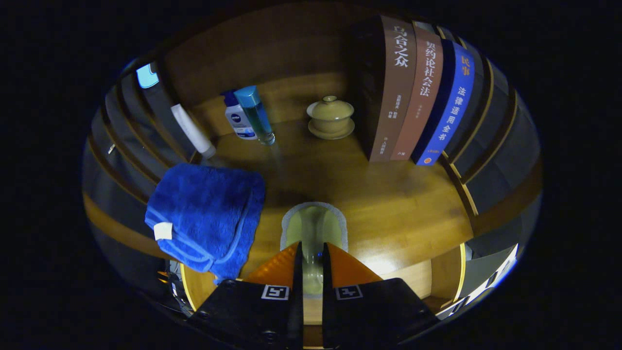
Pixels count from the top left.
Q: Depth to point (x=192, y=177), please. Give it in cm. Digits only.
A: 18
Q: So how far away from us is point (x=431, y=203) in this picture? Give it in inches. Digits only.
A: 8
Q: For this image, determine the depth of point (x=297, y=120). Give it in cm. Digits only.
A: 34
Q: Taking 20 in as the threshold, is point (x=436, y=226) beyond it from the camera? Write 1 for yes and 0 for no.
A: 0
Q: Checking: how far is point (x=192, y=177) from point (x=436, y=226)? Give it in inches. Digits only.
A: 14
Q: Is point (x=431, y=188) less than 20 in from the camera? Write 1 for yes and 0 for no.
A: 1
